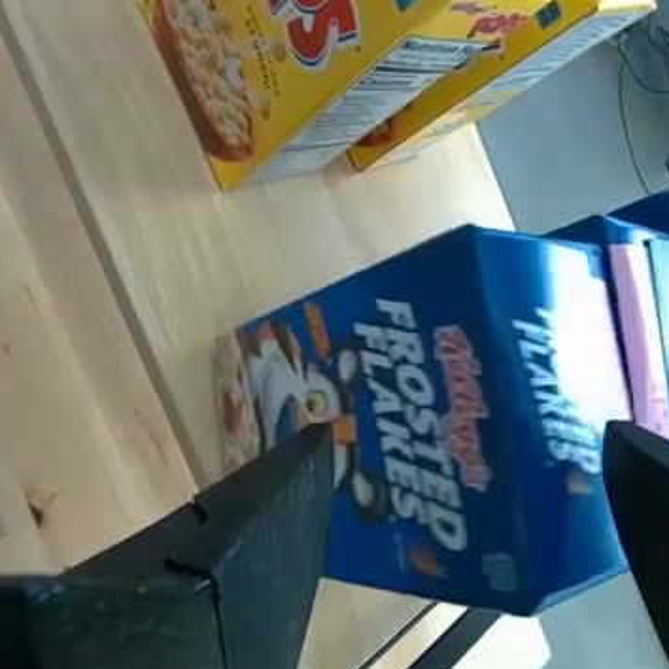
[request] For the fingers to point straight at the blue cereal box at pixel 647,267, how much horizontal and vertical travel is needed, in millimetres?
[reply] right: 44 millimetres and up: 21 millimetres
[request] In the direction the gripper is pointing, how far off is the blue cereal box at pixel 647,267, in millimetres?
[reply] 48 millimetres
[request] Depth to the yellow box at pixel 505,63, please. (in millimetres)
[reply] 193 millimetres
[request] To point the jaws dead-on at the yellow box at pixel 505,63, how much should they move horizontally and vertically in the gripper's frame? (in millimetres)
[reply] right: 17 millimetres and up: 70 millimetres
